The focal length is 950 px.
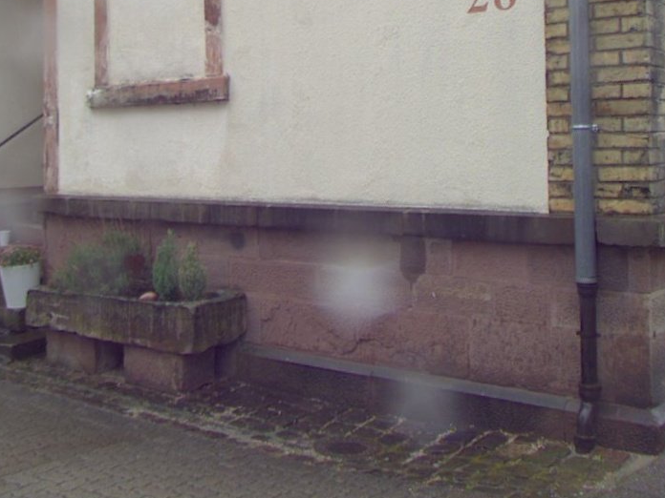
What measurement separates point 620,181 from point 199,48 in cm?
309

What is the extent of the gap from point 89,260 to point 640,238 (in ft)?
11.9

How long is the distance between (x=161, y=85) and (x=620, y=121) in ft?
10.8

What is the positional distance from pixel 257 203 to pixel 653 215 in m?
2.48

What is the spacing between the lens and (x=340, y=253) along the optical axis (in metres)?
5.94

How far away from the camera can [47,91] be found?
24.7 ft

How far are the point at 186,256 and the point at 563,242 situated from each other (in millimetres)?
2503

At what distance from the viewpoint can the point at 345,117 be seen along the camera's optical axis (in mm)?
5915

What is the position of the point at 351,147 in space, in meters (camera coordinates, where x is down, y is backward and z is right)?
(-0.61, -5.90, 0.11)

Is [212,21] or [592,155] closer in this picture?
[592,155]

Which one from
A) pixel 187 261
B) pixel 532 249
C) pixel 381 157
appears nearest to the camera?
pixel 532 249

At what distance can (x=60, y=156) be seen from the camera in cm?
755

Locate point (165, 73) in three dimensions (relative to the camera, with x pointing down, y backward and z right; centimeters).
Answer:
(-123, -680, -122)

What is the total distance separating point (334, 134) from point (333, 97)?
0.22 m

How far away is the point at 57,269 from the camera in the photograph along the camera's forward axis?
670cm

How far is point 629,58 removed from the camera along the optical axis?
479 centimetres

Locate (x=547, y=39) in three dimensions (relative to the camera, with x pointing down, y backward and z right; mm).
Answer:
(-1078, -5101, 1137)

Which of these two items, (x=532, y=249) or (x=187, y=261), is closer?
(x=532, y=249)

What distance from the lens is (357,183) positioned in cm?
588

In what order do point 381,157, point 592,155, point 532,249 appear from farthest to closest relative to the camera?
point 381,157
point 532,249
point 592,155

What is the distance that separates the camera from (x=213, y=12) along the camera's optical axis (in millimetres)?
6388

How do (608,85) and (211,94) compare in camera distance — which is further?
(211,94)

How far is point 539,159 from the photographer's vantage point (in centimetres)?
521
